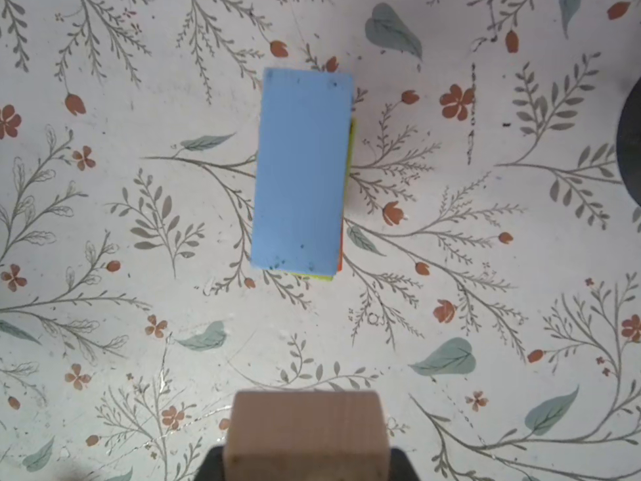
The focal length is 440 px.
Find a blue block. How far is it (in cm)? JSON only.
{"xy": [306, 103], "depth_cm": 13.7}
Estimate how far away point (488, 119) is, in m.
0.22
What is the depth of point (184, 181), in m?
0.23
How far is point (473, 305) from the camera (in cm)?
23.2
